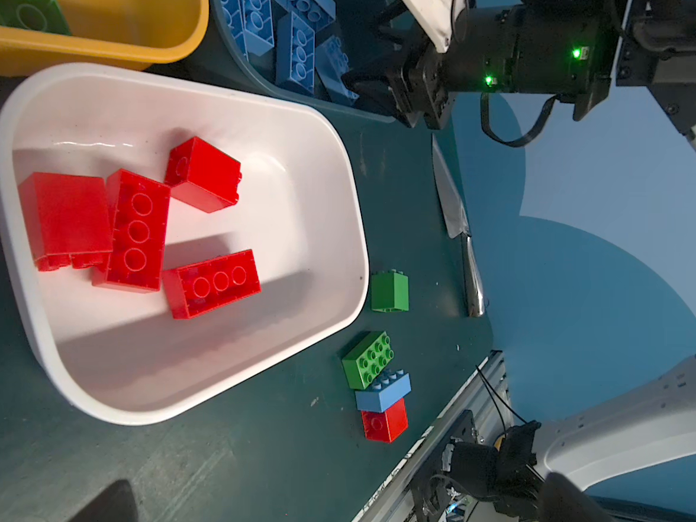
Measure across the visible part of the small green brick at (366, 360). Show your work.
Physical size ≈ 6.5 cm
Opposite edges: (347, 380), (388, 339)
Apparent size = √((388 − 347)² + (380 − 339)²) = 58 px
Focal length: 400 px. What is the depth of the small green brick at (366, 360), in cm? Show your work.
Distance from the camera = focal length × physical size / apparent size = 400 × 6.5 / 58 = 44.8 cm
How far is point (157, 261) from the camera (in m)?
0.239
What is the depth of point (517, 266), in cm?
74.9
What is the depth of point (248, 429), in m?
0.310
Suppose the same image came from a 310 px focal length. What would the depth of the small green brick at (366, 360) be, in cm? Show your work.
Distance from the camera = focal length × physical size / apparent size = 310 × 6.5 / 58 = 34.7 cm
